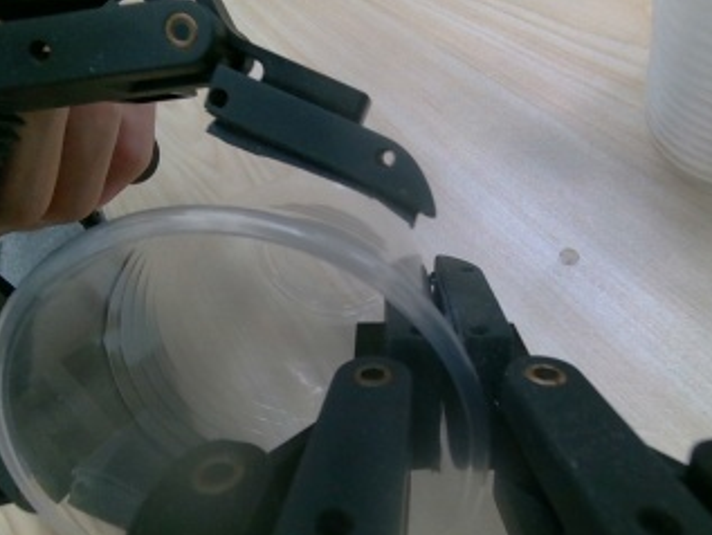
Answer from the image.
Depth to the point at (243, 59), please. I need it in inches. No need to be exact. about 4 in
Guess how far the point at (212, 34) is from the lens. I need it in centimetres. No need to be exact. about 8 cm
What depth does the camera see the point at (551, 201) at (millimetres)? about 175 mm
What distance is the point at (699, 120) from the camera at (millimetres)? about 136 mm
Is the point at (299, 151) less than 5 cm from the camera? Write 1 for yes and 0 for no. 0
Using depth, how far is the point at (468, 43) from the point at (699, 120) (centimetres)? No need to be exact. about 12 cm
